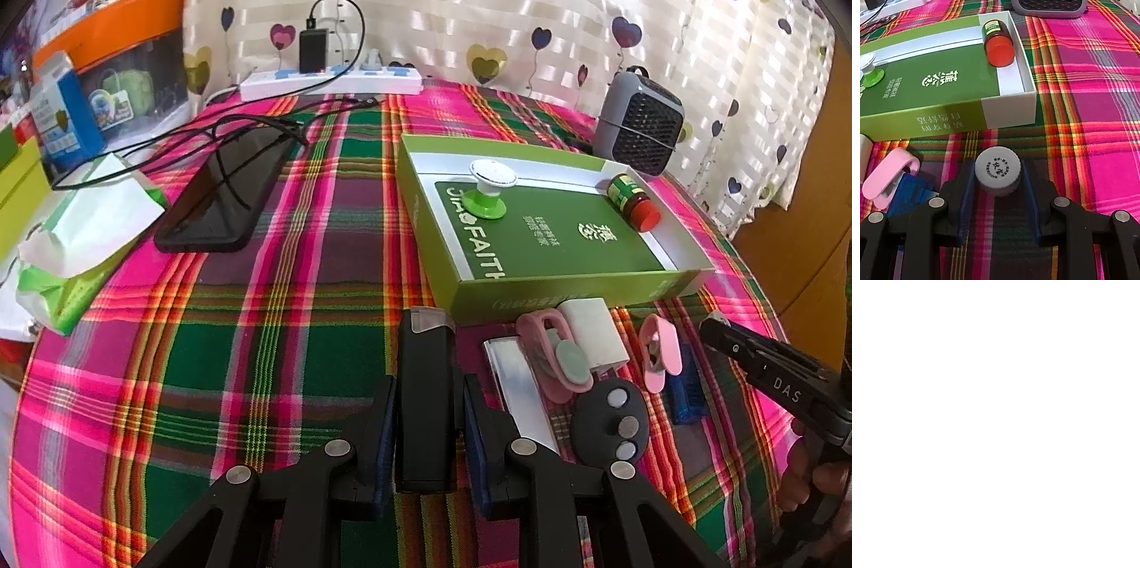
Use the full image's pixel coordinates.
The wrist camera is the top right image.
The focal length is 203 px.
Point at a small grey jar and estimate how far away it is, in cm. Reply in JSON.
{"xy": [997, 170], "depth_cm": 11.2}
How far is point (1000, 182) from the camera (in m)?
0.108
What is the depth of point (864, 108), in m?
0.193
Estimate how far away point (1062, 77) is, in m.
0.189
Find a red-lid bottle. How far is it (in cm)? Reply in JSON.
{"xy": [999, 45], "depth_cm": 18.6}
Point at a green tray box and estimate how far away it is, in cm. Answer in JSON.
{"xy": [893, 127], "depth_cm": 14.7}
